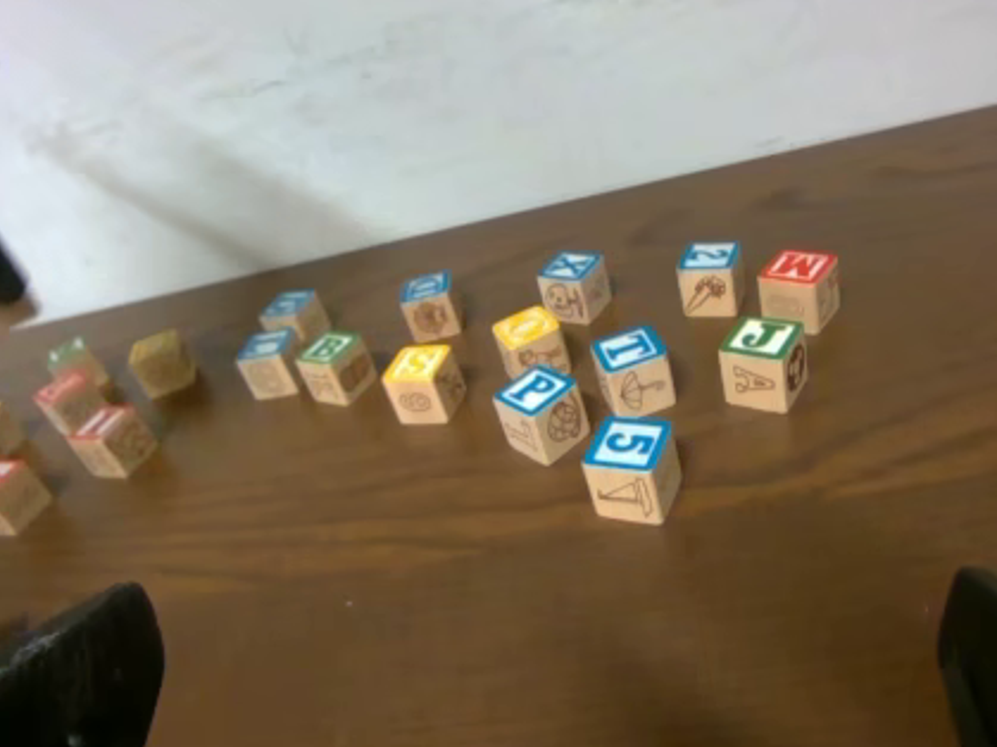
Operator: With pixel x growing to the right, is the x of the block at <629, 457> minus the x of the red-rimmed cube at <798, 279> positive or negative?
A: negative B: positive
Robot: A: negative
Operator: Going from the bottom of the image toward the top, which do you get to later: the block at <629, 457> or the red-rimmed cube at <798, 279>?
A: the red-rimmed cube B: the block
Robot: A: the red-rimmed cube
